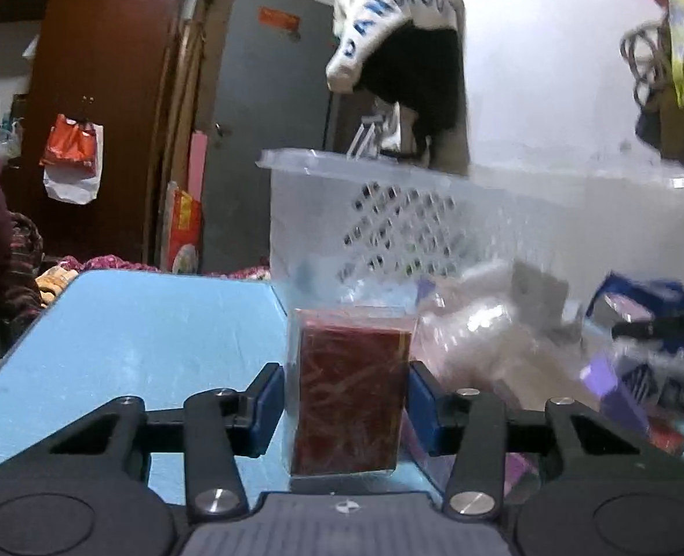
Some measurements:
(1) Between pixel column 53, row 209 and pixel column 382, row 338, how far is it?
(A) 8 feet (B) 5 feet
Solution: A
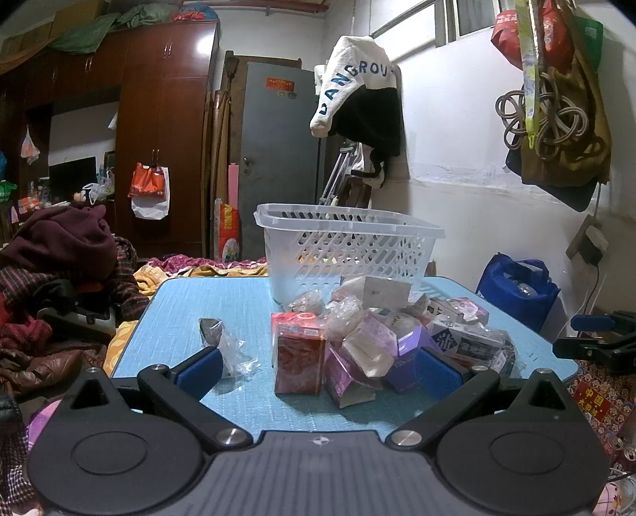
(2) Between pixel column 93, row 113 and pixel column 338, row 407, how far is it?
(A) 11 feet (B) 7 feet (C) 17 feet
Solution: A
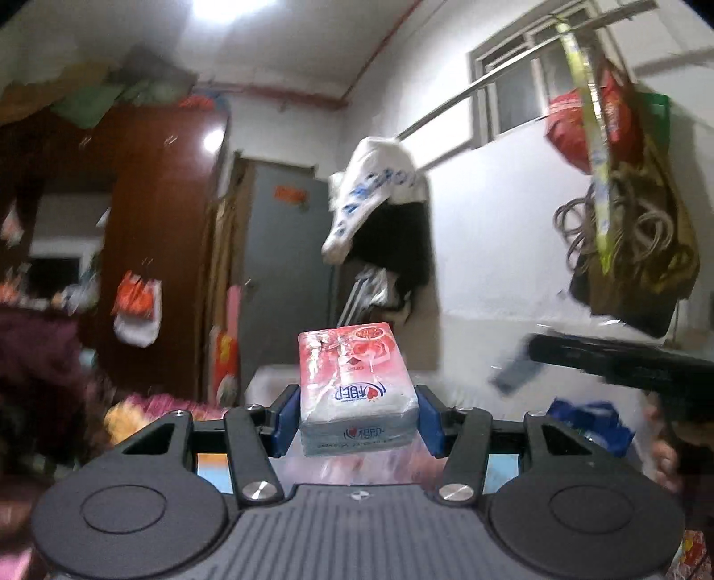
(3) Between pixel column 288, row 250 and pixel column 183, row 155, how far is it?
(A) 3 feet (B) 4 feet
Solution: B
